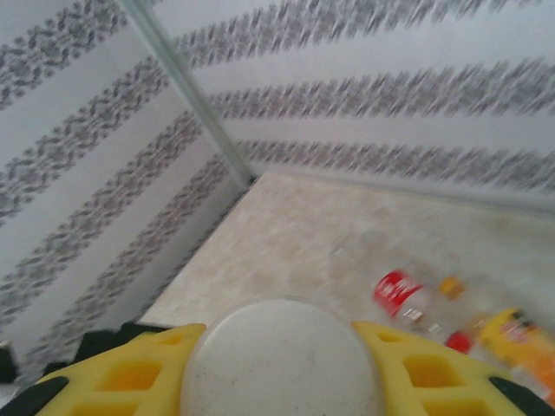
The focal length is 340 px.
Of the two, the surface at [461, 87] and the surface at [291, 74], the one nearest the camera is the surface at [461, 87].
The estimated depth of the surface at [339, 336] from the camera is 8 cm.
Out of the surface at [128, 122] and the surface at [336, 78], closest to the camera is the surface at [336, 78].
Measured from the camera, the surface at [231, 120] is 81 cm away.
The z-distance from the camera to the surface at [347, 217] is 67 cm.
